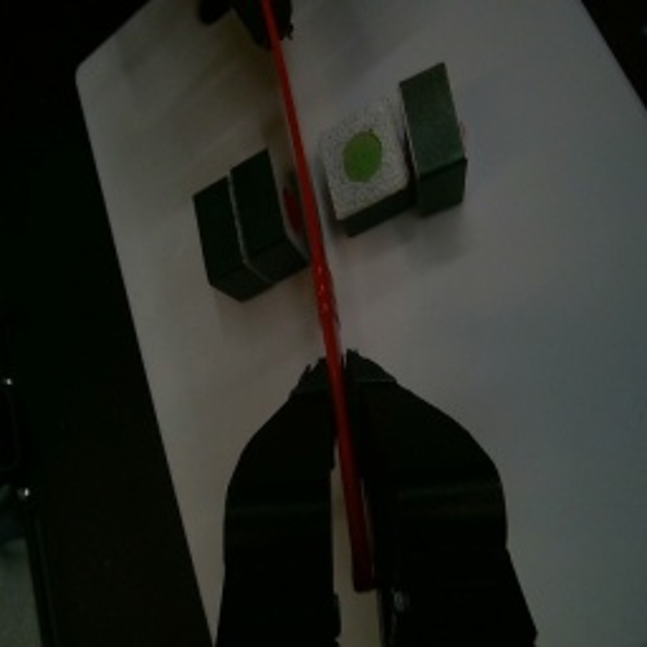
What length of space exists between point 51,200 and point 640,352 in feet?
1.124

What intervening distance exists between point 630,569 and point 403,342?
0.113m

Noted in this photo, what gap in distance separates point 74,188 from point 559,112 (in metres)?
0.290

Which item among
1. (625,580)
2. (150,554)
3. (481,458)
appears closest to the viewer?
(481,458)

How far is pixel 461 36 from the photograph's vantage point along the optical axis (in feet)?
0.666

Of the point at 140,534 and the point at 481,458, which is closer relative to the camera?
the point at 481,458

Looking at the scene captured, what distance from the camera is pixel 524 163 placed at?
7.38 inches

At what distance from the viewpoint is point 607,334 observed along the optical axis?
6.67 inches

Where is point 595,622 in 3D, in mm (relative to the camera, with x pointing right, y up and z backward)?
(109, -90, -158)

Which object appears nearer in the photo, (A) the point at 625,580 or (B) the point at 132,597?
(A) the point at 625,580

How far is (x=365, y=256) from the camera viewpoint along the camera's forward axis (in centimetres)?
20.2

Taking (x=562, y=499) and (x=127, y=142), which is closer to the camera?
(x=562, y=499)

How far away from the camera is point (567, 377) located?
0.172m

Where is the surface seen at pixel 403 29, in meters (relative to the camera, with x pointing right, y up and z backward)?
(0.043, 0.119, -0.212)

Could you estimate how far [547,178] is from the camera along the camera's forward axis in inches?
7.23

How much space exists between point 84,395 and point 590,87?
30.0 cm

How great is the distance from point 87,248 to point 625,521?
0.307 meters

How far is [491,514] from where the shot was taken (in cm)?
7.1

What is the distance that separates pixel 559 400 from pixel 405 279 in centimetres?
7.9

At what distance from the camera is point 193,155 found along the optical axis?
0.787 feet

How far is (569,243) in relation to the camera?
17.8 centimetres

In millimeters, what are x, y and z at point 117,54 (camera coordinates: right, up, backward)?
(-138, 137, -265)

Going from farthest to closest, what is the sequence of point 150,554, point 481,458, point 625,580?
1. point 150,554
2. point 625,580
3. point 481,458
